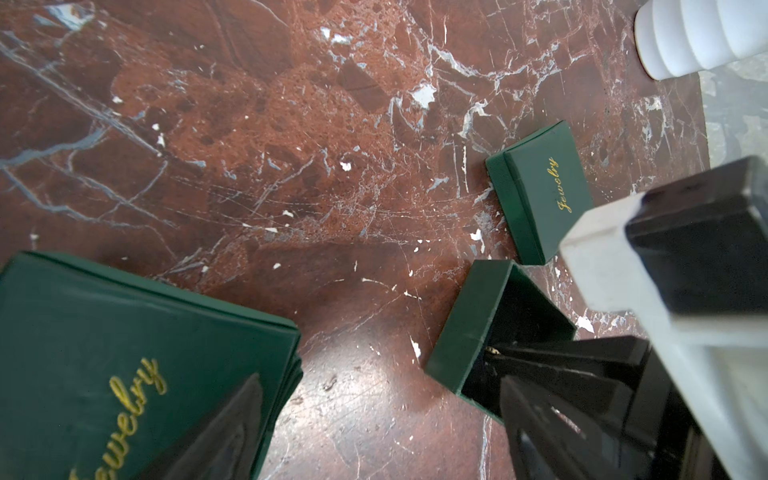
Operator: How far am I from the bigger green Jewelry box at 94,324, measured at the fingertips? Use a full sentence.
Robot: The bigger green Jewelry box at 94,324 sits 0.090 m from the gripper's fingertips.
